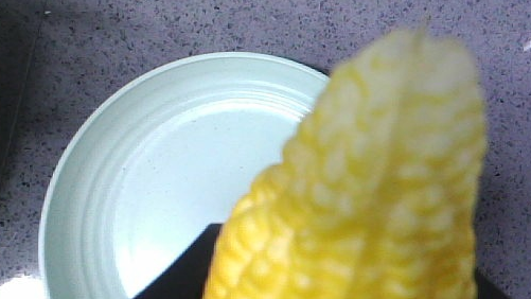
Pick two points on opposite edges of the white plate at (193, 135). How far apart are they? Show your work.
True span ≈ 16.5 cm
Endpoints: (40, 265), (284, 59)
Span in the image = √((284 − 40)² + (265 − 59)²) = 319 px
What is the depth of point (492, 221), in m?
0.32
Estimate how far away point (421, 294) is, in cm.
7.2
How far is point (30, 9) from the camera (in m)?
0.32
